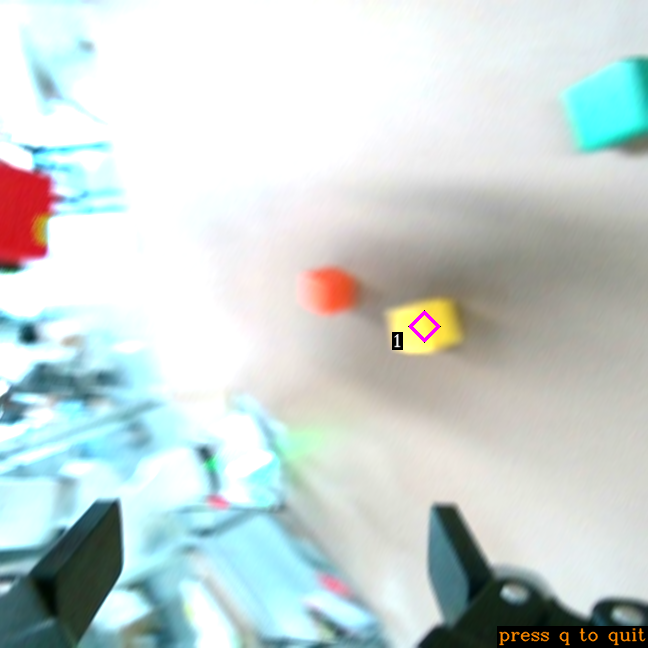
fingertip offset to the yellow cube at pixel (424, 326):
right by 136 mm / up by 11 mm / forward by 419 mm
